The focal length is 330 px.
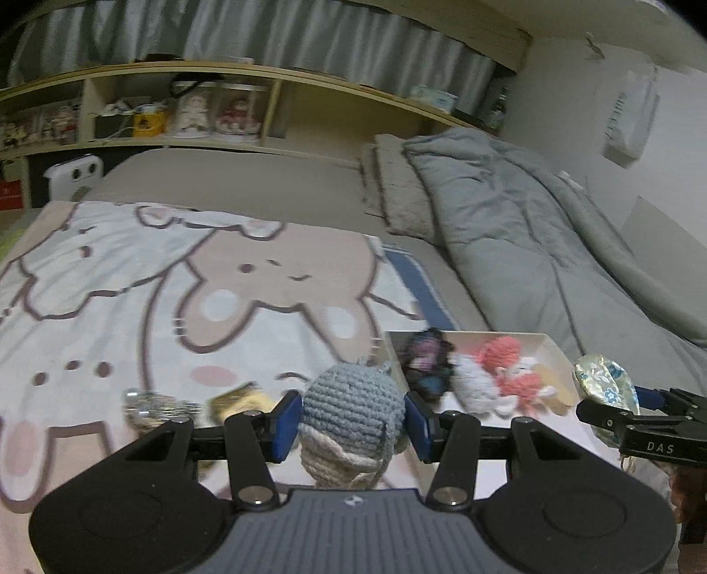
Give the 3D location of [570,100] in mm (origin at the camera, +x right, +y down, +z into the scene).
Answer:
(859, -879, 864)

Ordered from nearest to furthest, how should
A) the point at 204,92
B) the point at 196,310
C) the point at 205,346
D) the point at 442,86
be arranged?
1. the point at 205,346
2. the point at 196,310
3. the point at 204,92
4. the point at 442,86

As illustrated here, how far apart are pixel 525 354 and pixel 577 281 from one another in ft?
0.640

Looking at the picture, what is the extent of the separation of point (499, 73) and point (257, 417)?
180.0 cm

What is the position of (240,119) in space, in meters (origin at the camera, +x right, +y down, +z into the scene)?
(-0.384, -0.694, 0.924)

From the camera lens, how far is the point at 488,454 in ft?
0.303

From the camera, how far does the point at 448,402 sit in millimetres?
381

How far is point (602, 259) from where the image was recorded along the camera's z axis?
631 millimetres

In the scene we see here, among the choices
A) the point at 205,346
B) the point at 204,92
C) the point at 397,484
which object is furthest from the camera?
the point at 204,92

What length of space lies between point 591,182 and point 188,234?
4.004 ft

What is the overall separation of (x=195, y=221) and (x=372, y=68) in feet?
3.455

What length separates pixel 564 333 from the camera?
477mm

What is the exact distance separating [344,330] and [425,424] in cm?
33.1

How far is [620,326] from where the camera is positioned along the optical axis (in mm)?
423

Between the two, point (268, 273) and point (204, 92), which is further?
point (204, 92)

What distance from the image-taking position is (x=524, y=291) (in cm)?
54.8

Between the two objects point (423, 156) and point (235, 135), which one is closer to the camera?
point (423, 156)

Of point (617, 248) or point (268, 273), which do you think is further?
point (617, 248)

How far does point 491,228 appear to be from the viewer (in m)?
0.663

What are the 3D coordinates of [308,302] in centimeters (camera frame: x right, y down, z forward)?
(-6.3, -2.8, 45.6)

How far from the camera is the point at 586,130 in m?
0.826

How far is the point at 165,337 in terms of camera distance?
333 millimetres

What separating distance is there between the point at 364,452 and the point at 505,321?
51.2cm
